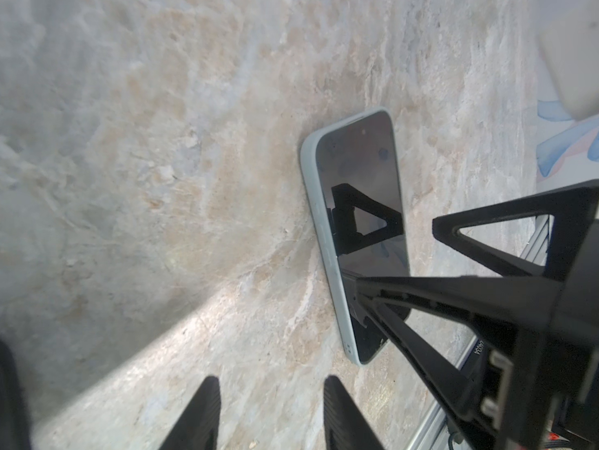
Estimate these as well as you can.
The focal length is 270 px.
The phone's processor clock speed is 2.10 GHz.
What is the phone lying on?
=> The phone is lying on a marbled, stone-look surface.
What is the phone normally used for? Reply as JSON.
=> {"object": "phone", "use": "making calls, messaging and running apps"}
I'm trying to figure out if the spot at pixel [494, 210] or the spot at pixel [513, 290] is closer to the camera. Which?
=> spot at pixel [513, 290]
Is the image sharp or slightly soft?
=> Slightly soft and hazy
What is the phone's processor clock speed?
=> 2.10 GHz
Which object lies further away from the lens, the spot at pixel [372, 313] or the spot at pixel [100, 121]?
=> spot at pixel [372, 313]
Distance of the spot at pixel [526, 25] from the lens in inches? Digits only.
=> 14.3
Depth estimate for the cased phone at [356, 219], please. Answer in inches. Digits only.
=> 6.7
